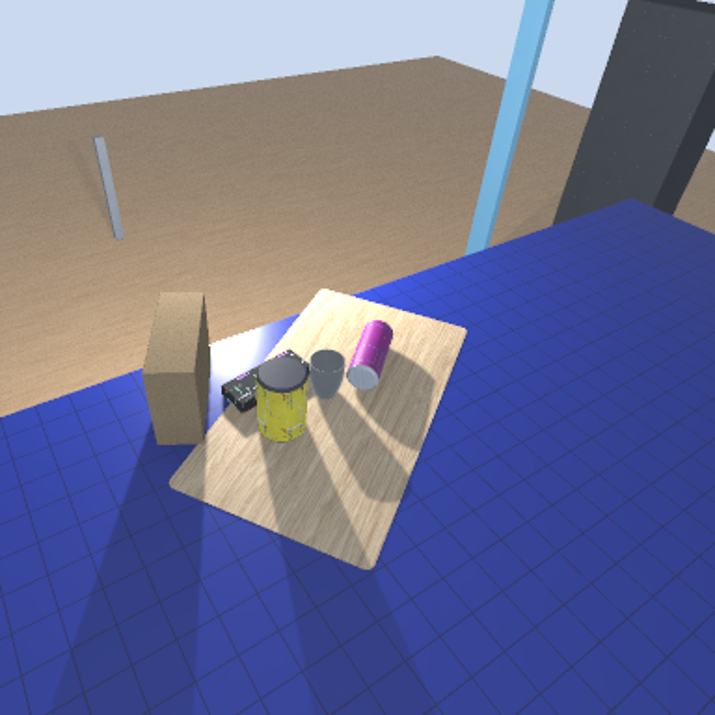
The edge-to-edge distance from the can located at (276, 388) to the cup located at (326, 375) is 0.037 m.
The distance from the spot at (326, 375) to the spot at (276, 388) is 0.118 m.
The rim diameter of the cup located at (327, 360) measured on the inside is 0.054 m.
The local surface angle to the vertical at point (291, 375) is 89°.
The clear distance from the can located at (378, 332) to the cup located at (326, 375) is 0.010 m.
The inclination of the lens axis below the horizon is 40°.
